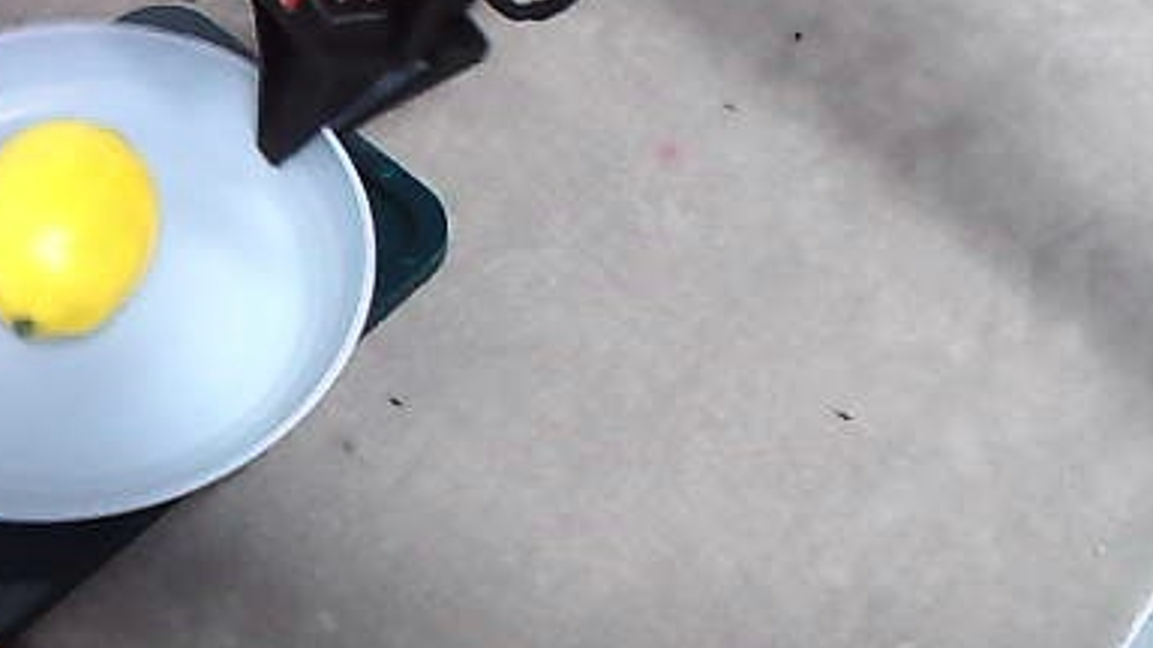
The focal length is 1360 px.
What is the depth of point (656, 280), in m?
0.527
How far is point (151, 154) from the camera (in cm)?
51.0
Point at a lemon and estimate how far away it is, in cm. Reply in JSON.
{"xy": [61, 205], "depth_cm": 43.8}
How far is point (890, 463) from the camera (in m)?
0.503
